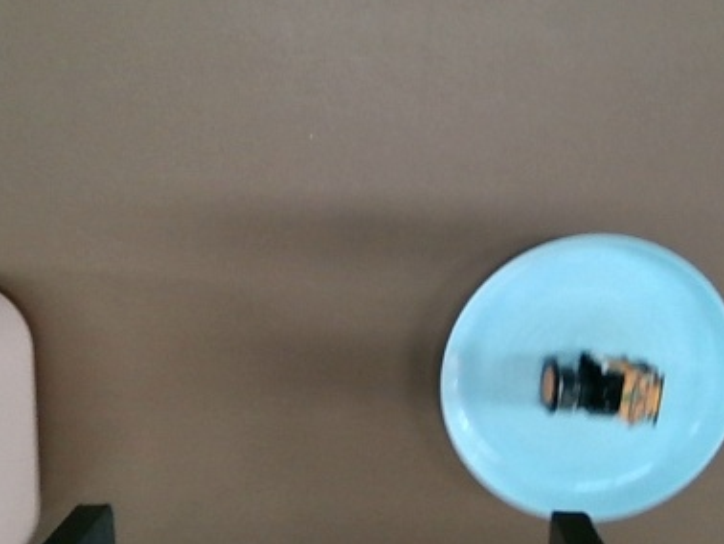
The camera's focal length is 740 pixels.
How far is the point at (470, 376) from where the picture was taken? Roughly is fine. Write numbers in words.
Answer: forty-seven centimetres
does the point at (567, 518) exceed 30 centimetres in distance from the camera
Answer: no
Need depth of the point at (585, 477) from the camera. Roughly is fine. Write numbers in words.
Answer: forty-eight centimetres
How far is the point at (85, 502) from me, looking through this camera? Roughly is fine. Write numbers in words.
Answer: fifty-one centimetres
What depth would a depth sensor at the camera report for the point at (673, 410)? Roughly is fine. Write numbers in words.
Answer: forty-seven centimetres
